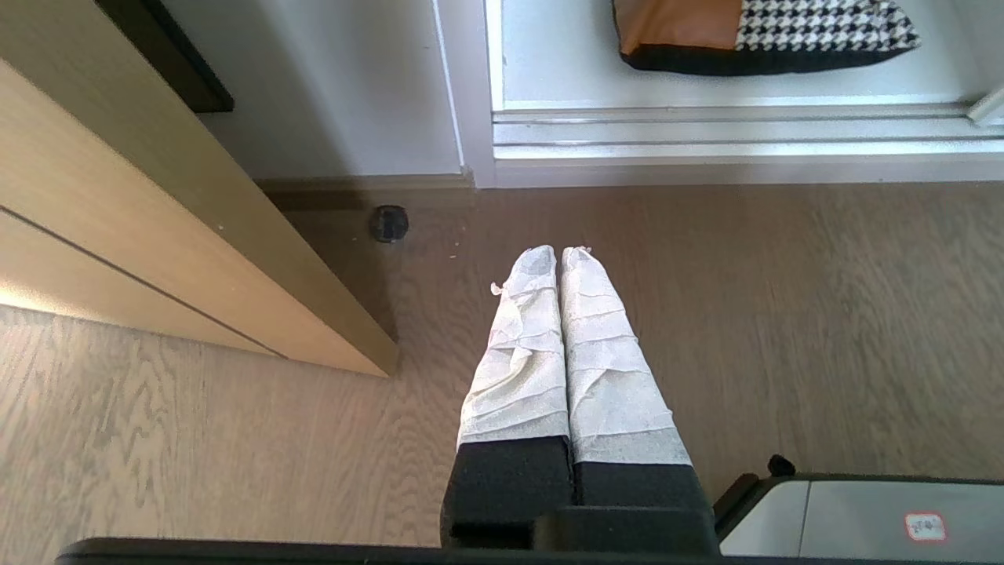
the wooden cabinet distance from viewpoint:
315 mm
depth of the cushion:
722 mm
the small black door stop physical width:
64 mm
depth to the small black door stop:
808 mm
